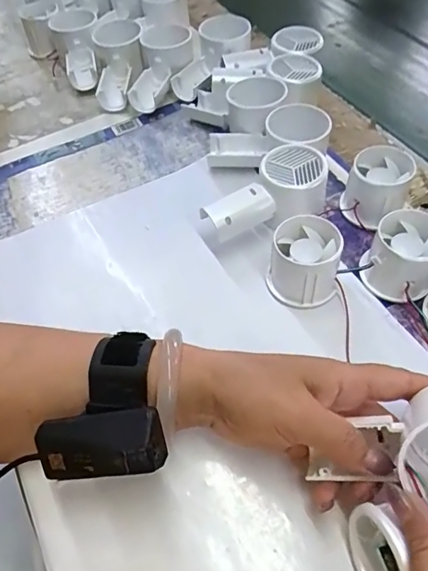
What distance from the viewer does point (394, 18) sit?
1.16m

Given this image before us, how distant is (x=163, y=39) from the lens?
0.56 metres

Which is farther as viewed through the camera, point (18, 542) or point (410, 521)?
point (18, 542)

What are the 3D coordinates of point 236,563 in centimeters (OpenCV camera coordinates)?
(1.3, 16.3, 27.5)

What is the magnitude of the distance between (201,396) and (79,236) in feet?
0.76

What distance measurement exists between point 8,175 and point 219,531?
1.307 feet

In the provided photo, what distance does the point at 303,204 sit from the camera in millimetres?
405

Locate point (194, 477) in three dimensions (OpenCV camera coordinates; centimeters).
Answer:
(-1.3, 12.4, 30.2)

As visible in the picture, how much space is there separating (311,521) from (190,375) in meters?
0.12

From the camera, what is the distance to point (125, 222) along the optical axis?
0.44m

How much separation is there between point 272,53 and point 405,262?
0.30 metres

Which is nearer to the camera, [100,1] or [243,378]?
[243,378]

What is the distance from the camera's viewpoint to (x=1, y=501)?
0.44 m

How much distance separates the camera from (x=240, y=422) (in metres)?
0.27

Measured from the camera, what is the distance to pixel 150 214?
0.45 metres

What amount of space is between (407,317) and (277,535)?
189 mm

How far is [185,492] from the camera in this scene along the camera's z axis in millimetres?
298

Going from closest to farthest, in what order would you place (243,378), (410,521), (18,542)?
(410,521), (243,378), (18,542)

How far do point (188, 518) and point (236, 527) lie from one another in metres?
0.03

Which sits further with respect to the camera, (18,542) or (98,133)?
(98,133)

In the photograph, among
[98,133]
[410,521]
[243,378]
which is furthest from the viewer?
[98,133]

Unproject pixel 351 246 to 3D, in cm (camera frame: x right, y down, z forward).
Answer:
(12.1, -3.4, 41.4)

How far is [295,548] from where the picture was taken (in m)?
0.28
